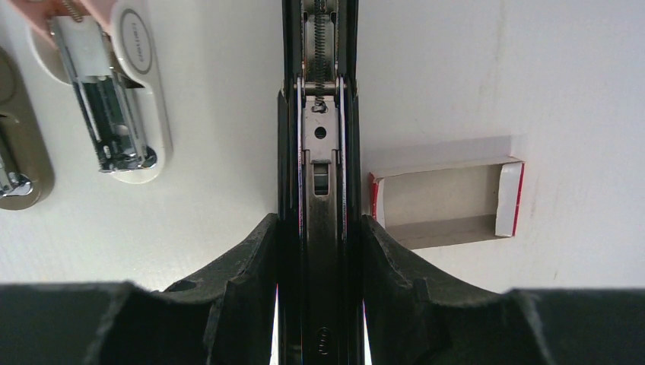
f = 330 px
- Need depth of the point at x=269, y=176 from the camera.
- 14.5 cm.
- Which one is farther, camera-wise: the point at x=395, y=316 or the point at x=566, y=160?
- The point at x=566, y=160.
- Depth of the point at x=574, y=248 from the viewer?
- 17.0 cm.
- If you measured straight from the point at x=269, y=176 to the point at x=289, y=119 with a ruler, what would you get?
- 3.5 cm.
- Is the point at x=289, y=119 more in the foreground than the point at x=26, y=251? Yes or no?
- Yes.
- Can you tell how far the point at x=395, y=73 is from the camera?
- 13.4 cm.
